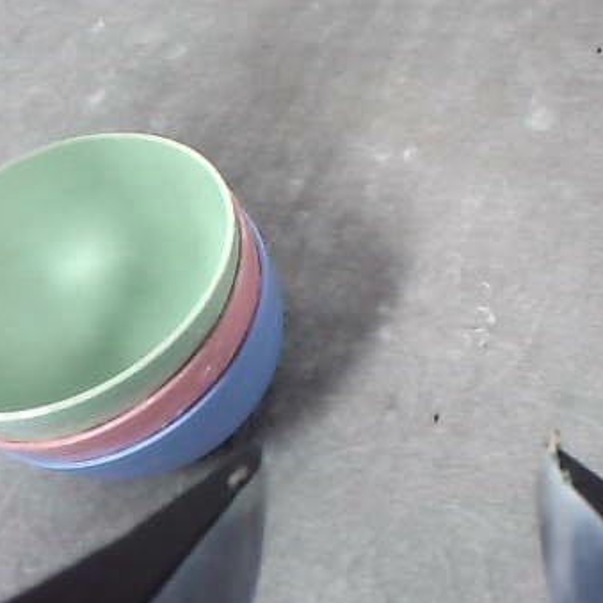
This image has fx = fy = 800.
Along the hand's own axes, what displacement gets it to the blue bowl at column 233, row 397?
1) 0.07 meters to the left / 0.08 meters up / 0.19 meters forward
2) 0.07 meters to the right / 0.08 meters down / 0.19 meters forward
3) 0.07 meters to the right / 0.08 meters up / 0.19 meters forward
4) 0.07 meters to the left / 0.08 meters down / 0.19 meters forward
4) 0.07 meters to the left / 0.08 meters down / 0.19 meters forward
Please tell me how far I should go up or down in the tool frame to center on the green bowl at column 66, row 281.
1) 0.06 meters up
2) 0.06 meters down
2) 0.06 meters down
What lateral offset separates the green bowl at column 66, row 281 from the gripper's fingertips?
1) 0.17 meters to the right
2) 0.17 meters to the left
2) 0.17 meters to the left
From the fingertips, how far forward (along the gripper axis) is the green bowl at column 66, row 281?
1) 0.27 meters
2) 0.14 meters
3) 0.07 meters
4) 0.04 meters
1) 0.27 meters
